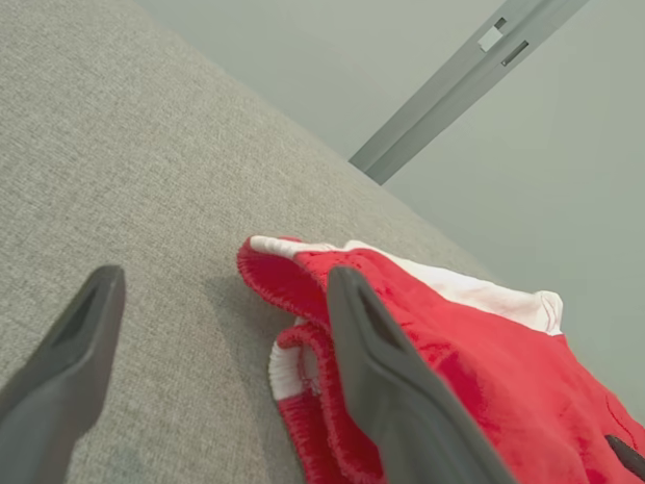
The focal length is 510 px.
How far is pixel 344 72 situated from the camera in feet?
2.212

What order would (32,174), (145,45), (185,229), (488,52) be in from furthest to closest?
(488,52), (145,45), (185,229), (32,174)

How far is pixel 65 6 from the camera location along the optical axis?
10.39 inches

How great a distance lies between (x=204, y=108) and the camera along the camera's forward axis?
29.5 centimetres

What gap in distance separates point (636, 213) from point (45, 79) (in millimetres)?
809

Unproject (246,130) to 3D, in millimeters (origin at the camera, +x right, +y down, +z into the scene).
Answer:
(-46, -69, 313)

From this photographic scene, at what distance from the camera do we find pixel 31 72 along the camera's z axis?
0.205 meters

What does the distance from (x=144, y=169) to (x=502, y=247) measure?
71.3 centimetres

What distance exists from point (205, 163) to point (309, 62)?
45.5cm

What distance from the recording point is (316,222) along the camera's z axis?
292mm

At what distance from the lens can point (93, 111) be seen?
0.216 meters

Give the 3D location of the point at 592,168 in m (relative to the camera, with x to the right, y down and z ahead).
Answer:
(0.354, -0.098, 0.760)

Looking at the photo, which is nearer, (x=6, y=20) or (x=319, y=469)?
(x=319, y=469)

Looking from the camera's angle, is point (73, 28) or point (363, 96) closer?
point (73, 28)

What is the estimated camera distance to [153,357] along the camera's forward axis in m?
0.161

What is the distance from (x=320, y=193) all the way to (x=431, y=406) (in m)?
0.253

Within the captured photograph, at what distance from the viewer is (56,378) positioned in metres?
0.069

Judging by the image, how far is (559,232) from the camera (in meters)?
0.822

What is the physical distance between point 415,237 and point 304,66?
1.206 feet

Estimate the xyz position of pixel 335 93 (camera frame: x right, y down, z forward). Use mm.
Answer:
(17, -195, 689)

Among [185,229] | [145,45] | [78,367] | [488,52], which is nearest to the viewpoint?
[78,367]

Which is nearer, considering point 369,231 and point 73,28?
point 73,28
